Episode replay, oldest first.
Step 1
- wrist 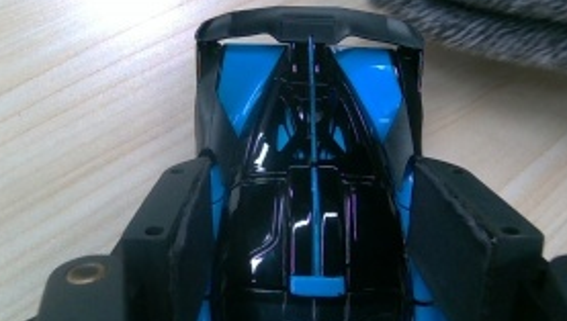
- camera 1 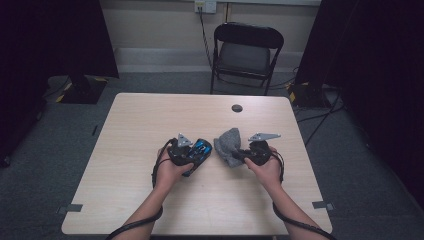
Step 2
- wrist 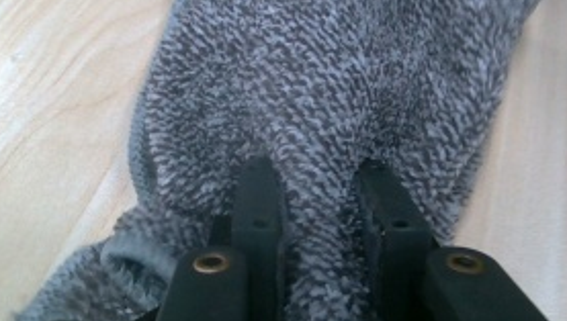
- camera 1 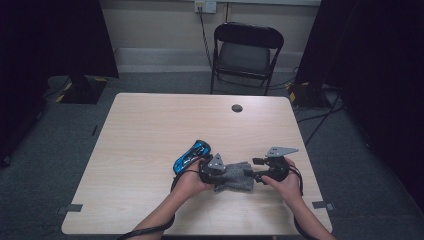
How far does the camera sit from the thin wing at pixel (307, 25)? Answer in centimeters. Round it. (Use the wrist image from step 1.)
About 12 cm from the camera.
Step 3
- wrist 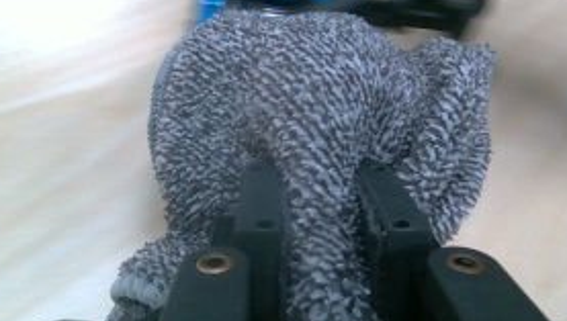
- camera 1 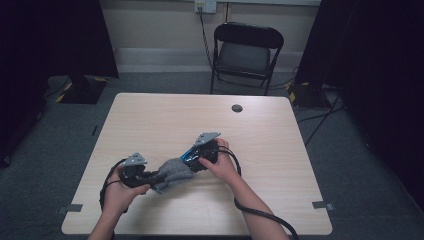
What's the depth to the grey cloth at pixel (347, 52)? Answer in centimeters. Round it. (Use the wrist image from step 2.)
It's 11 cm away.
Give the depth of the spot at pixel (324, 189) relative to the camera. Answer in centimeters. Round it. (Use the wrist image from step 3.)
Maybe 9 cm.
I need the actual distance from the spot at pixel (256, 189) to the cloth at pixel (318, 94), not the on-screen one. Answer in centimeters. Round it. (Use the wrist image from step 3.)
~3 cm
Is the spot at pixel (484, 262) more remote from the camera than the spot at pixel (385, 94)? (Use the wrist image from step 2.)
no
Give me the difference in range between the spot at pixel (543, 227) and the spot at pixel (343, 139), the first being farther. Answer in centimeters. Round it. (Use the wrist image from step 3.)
The spot at pixel (543, 227) is 12 cm farther back.
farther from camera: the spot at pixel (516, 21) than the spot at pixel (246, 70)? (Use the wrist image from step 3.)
yes
